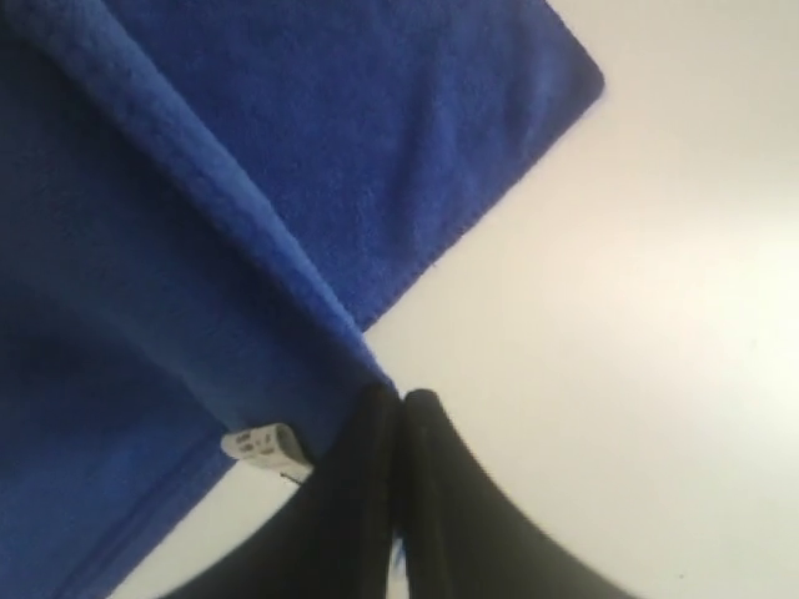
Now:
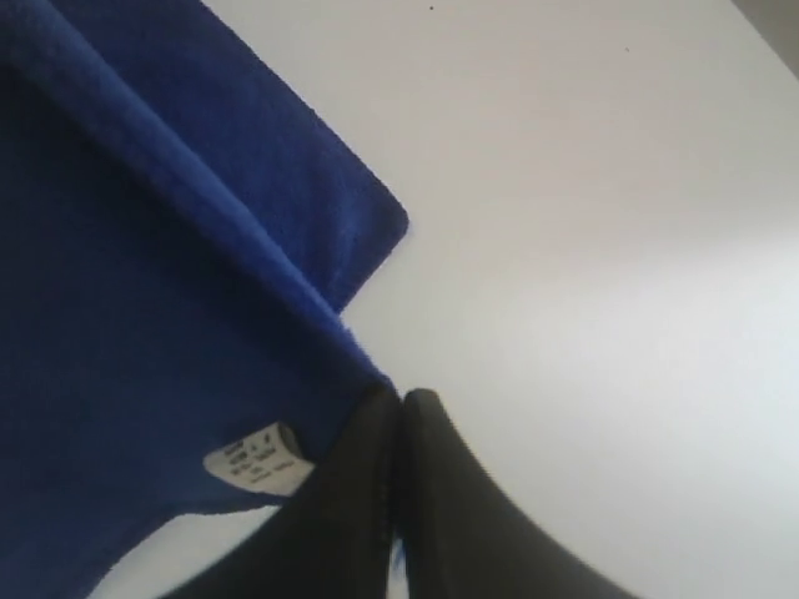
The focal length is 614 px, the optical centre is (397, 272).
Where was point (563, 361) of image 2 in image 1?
[737, 238]
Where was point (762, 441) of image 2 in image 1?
out of view
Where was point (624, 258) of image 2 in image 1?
out of view
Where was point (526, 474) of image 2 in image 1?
[690, 341]
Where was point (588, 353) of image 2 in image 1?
[762, 234]
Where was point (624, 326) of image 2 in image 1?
out of view
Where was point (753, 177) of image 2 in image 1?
out of view
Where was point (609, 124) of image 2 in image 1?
out of view
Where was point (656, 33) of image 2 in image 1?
out of view
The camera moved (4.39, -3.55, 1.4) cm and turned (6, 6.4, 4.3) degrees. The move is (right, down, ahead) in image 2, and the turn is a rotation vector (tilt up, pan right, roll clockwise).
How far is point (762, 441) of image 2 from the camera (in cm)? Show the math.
In image 1: out of view, so can't triangulate
Depth by eye ≈ 31.3 cm
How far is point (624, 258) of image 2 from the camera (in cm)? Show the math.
In image 1: out of view, so can't triangulate
Depth by eye ≈ 30.5 cm
